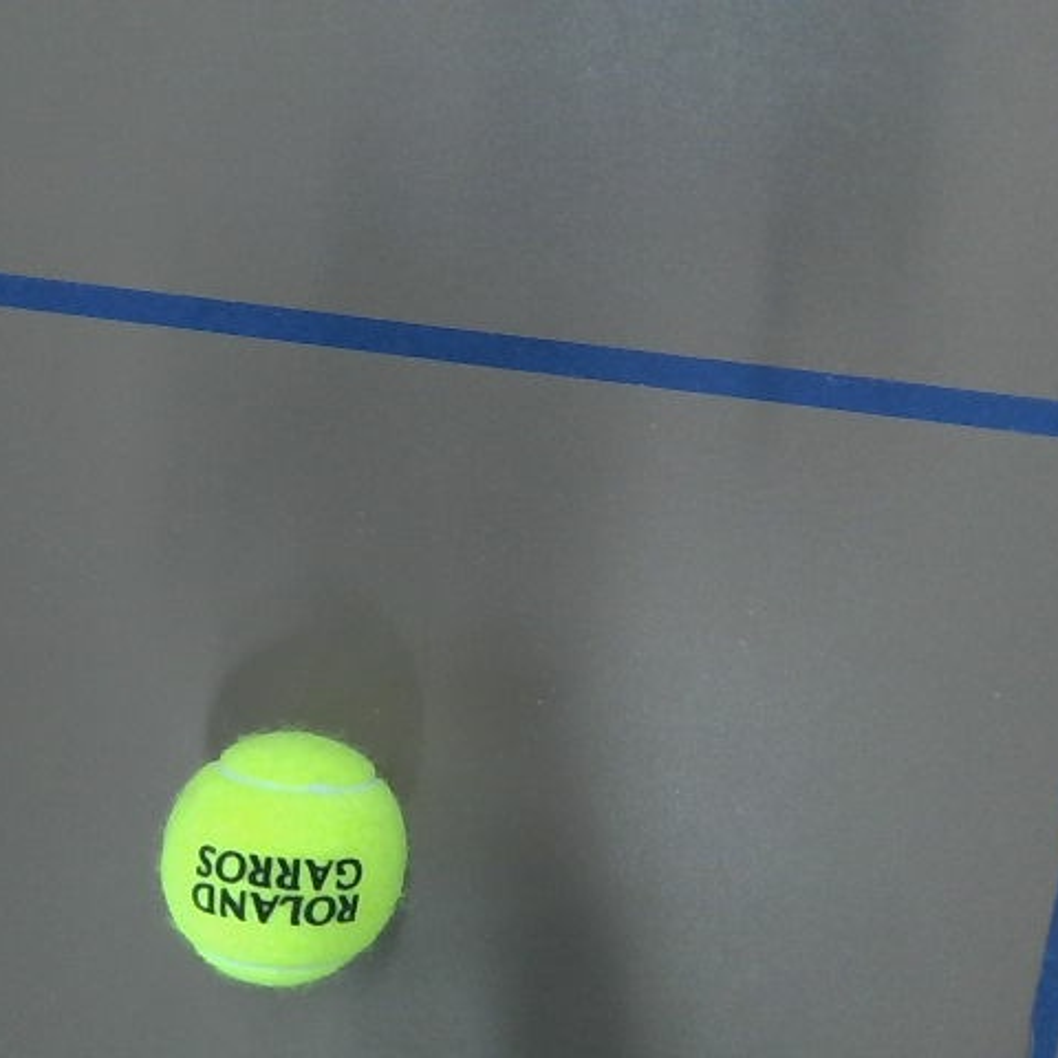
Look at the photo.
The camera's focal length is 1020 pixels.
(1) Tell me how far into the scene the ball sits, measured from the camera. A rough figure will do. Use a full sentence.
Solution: From the viewpoint of this photo, the ball is 266mm away.
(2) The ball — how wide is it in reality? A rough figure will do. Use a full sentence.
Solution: Width-wise, the ball comes in at 67mm.
